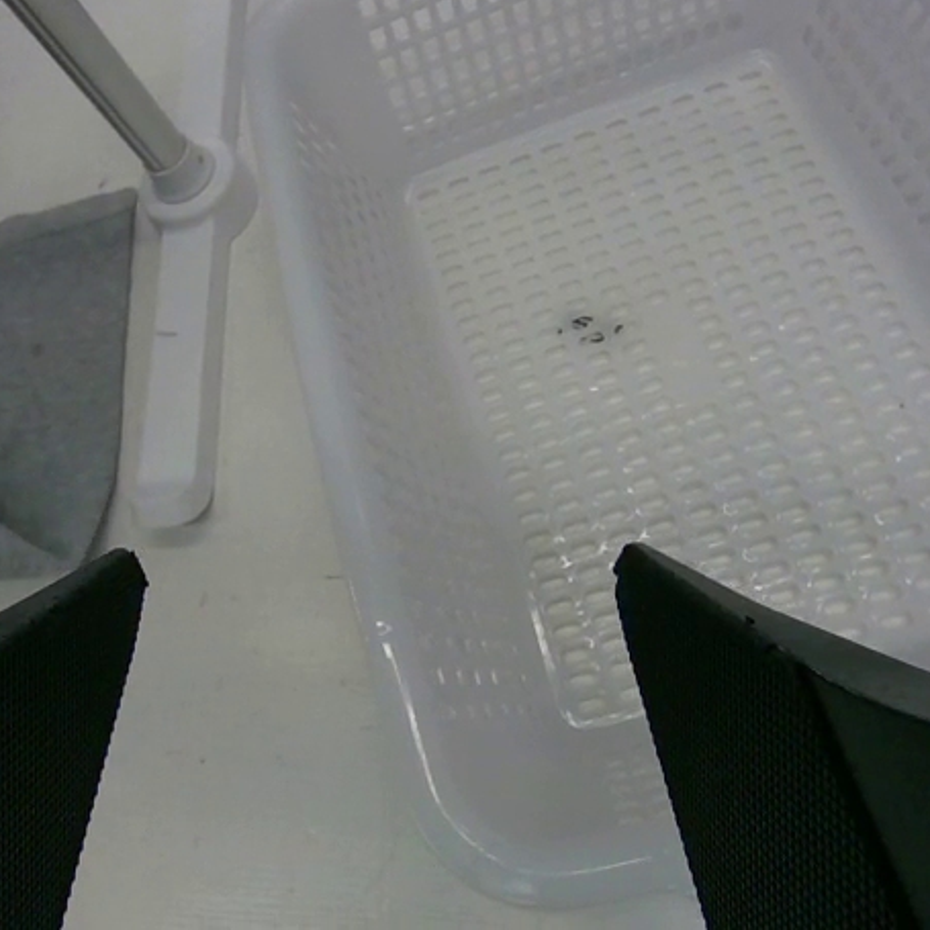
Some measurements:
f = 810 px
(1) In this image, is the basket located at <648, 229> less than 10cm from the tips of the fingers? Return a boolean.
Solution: false
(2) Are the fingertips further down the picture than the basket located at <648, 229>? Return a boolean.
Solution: true
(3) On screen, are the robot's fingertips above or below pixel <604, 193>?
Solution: below
